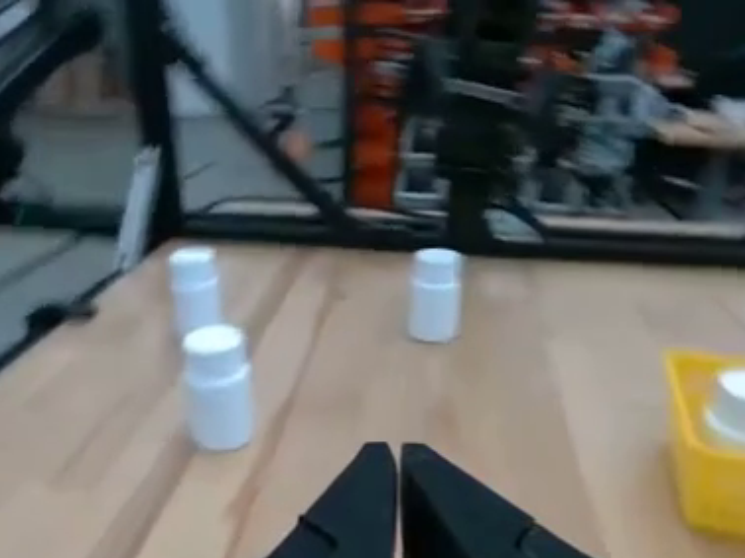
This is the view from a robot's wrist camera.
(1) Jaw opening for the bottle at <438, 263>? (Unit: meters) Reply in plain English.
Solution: The bottle at <438, 263> is approximately 0.040 m in width.
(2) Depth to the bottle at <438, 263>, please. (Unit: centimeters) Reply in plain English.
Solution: In camera coordinates, the bottle at <438, 263> has a depth of 51.1 cm.
